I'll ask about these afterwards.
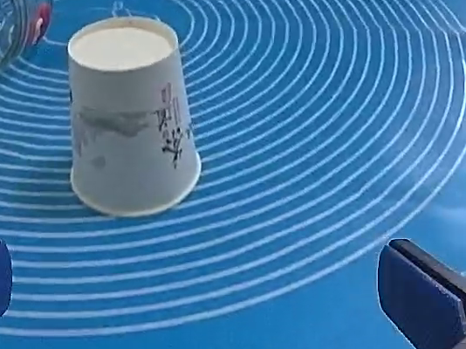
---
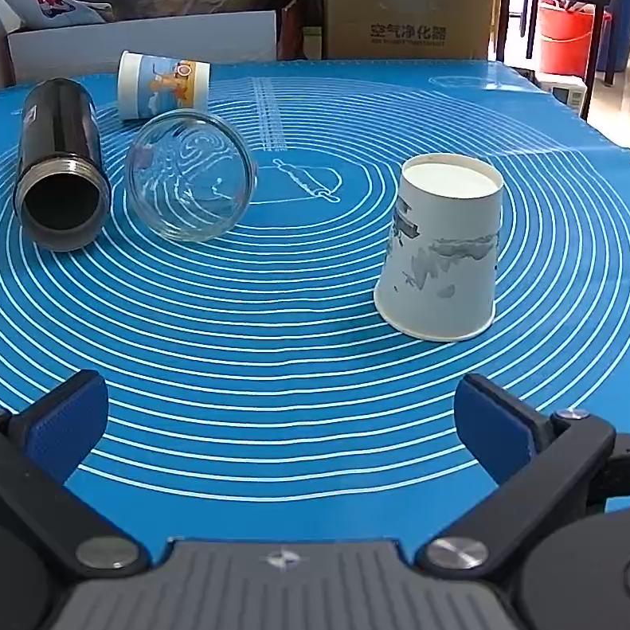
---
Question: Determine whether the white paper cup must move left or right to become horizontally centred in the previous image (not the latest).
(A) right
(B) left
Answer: A

